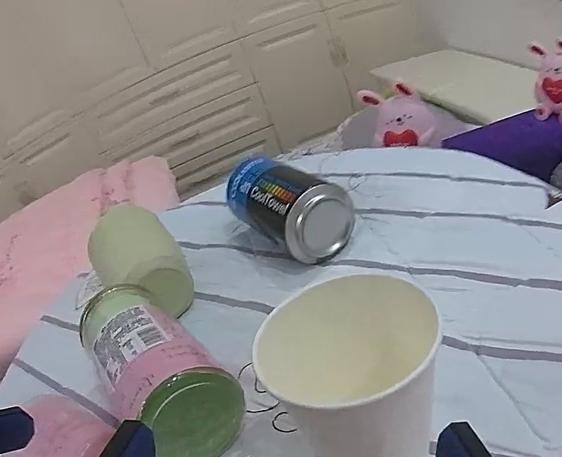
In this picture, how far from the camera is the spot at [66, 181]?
76.8 inches.
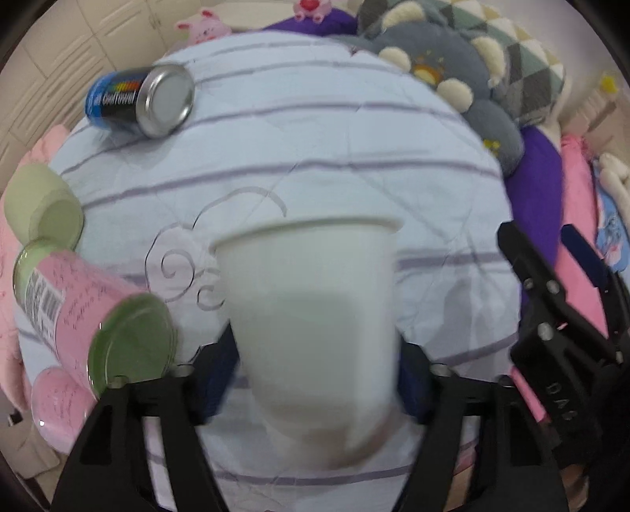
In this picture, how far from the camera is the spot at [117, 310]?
3.0 inches.
